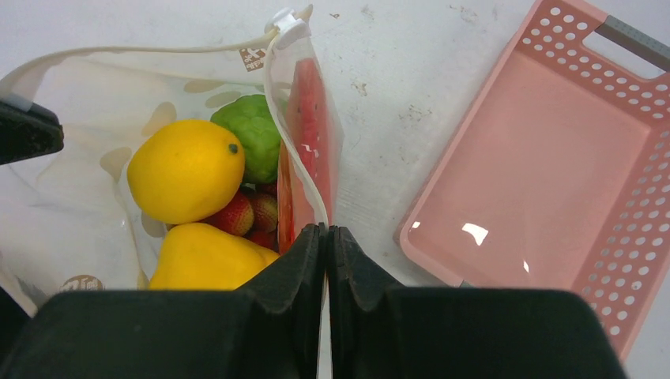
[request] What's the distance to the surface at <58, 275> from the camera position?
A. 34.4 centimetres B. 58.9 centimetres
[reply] A
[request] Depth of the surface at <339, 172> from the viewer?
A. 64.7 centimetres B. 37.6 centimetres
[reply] B
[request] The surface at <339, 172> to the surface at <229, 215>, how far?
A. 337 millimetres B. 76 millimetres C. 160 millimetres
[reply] C
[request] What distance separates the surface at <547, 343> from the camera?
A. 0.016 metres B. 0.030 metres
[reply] B
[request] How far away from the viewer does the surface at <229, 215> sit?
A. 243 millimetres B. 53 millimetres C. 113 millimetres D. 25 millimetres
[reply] A
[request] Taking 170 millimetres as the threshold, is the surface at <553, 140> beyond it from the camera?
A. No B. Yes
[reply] B
